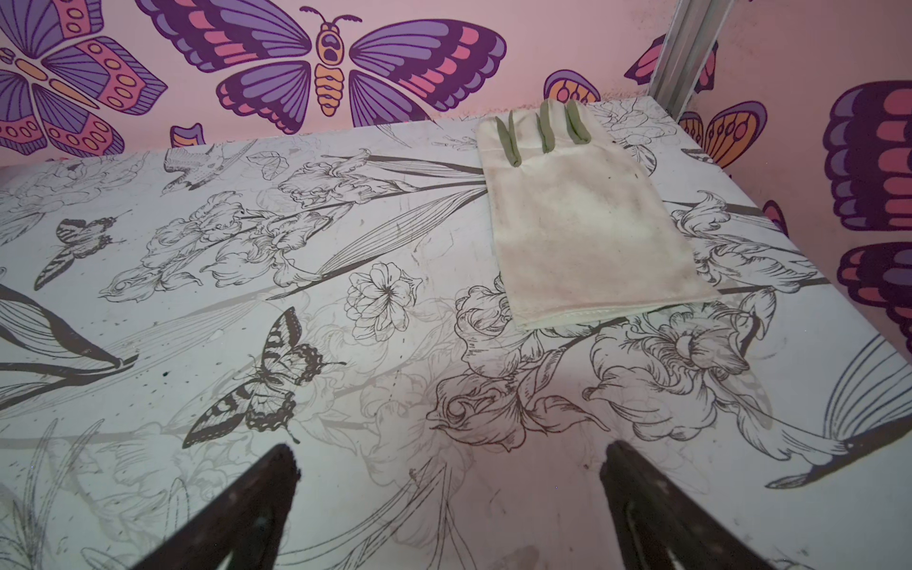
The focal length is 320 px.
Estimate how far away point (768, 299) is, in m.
0.204
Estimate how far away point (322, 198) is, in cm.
30.7
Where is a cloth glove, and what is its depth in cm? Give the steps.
Position in the image: (593, 252)
Edges: (492, 226), (657, 193)
Span in the image = √((657 − 492)² + (226 − 193)²) = 168 px
Physical span ≈ 12.9 cm
Distance = focal length × physical span / span in the image = 320 × 12.9 / 168 = 24.6 cm
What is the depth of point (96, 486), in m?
0.169
